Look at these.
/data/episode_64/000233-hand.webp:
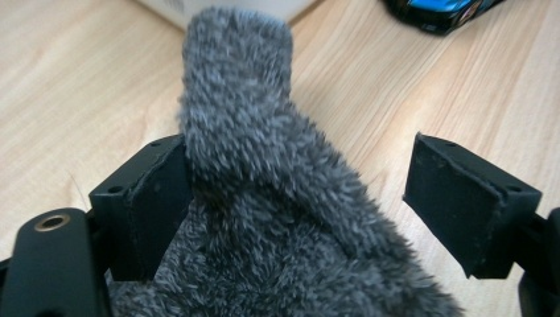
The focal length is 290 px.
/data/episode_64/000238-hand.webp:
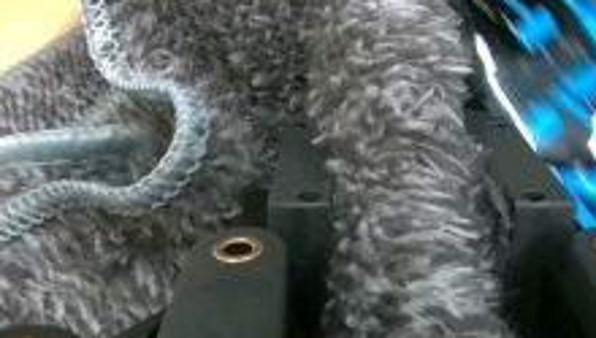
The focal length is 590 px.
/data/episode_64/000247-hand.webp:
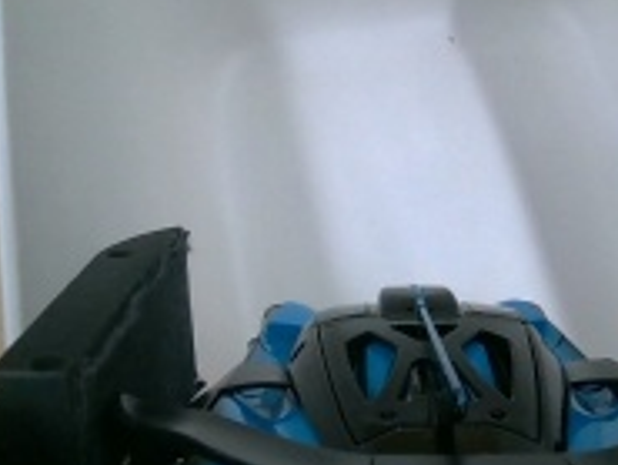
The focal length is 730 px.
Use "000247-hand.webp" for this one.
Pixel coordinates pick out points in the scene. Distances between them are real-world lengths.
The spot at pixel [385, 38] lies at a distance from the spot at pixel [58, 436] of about 240 millimetres.
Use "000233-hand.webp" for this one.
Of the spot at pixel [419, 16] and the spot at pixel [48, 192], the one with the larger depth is the spot at pixel [419, 16].
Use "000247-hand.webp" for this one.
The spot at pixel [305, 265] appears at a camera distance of 255 millimetres.
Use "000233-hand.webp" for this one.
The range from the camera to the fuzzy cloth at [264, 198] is 94 millimetres.
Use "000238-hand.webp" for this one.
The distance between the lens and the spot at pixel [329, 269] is 79 millimetres.
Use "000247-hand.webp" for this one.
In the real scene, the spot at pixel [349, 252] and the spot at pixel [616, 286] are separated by 95 millimetres, point to point.
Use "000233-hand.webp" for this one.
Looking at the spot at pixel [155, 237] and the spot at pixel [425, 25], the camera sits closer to the spot at pixel [155, 237].
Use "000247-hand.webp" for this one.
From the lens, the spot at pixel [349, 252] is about 256 millimetres away.
